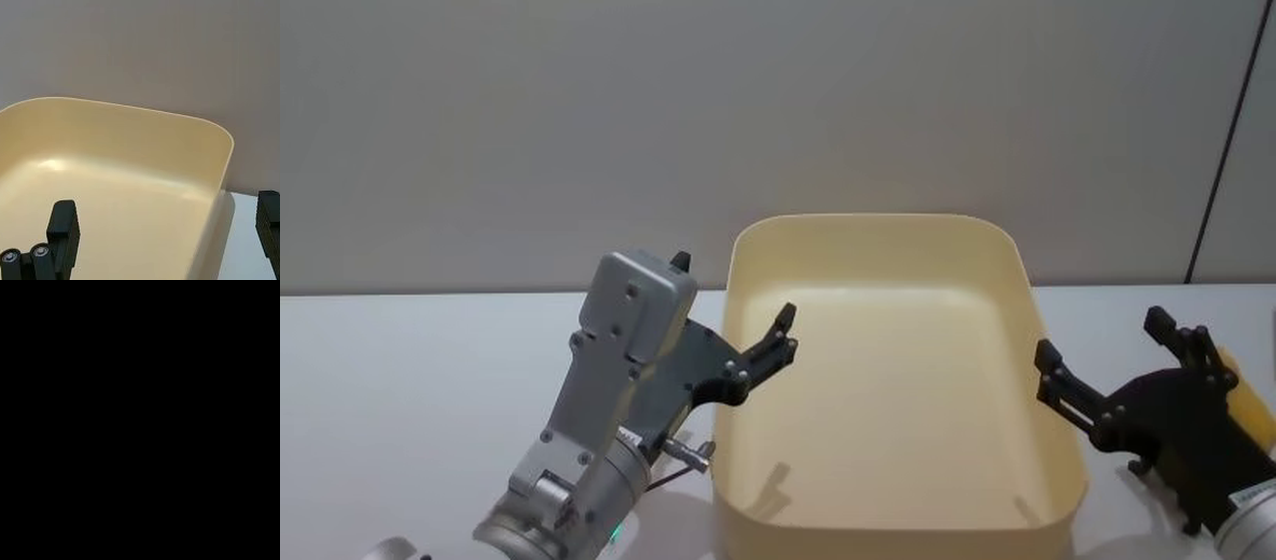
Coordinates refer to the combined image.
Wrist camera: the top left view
Pixel (3, 88): more than 20 centimeters from the lens or not? (Y/N) Y
What is the distance between the camera and pixel (167, 151)? about 44.8 centimeters
Estimate how far from the lens pixel (191, 240) is. about 38.8 centimeters
Estimate the distance between the camera and pixel (115, 78). about 44.7 centimeters
Report the depth value at pixel (145, 37). about 41.0 centimeters
Distance from pixel (115, 78) to pixel (140, 51)? about 4.5 centimeters
